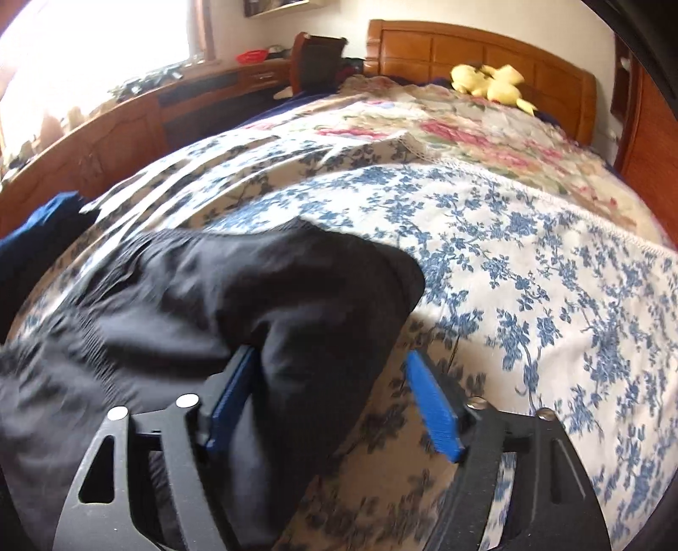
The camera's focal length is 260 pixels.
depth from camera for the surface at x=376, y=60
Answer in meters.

1.154 meters

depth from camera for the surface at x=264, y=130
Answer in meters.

0.606 meters

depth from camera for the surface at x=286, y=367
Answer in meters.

0.096 meters

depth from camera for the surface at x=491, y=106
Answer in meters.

0.825 meters

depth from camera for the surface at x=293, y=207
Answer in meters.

0.316 meters

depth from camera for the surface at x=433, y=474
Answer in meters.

0.115 meters

